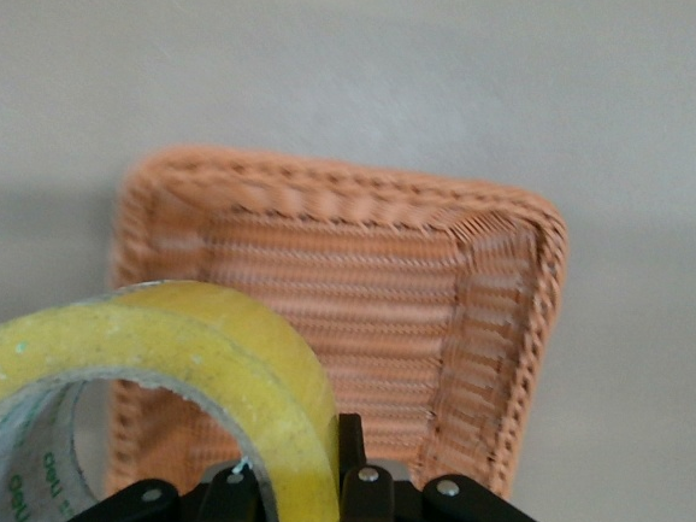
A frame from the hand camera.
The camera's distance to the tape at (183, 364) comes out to 104 mm.
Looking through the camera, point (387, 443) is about 337 mm away.
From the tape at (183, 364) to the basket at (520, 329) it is 228 mm.
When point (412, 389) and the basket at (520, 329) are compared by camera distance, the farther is point (412, 389).
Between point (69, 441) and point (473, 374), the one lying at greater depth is point (473, 374).
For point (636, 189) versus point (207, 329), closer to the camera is point (207, 329).
